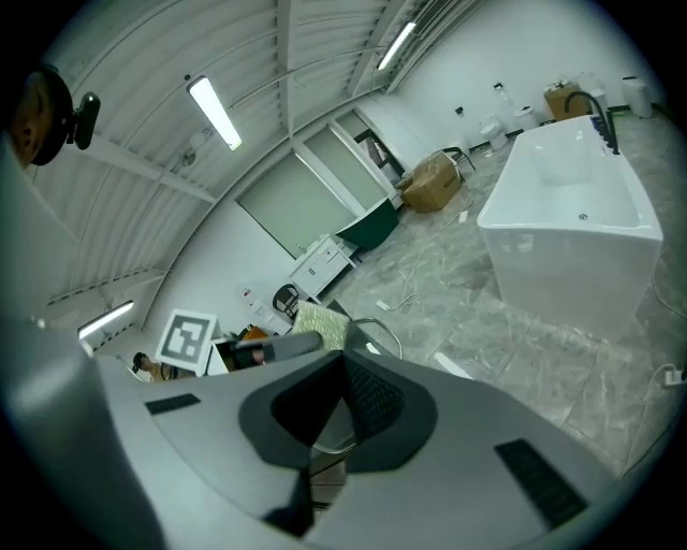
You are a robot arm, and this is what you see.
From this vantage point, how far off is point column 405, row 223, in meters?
2.80

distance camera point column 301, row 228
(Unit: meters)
3.21

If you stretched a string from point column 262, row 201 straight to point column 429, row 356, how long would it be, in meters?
3.58

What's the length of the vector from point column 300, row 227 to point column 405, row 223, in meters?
2.07

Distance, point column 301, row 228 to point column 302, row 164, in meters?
1.37

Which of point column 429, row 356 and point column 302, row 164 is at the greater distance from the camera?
point column 302, row 164

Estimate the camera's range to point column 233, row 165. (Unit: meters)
2.31

